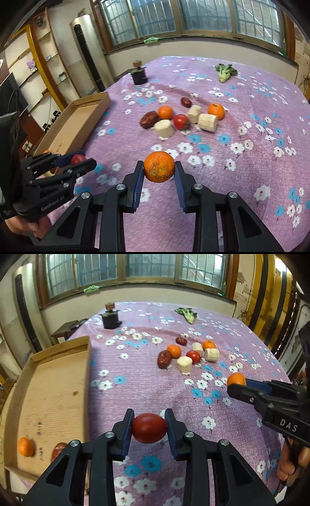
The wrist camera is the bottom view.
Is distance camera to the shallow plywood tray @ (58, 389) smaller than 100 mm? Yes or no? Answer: no
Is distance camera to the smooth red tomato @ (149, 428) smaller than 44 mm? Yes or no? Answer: no
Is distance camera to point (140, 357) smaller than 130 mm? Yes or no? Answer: no
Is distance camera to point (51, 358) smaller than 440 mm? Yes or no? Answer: yes
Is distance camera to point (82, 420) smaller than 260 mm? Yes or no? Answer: yes
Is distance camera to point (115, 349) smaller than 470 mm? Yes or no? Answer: yes
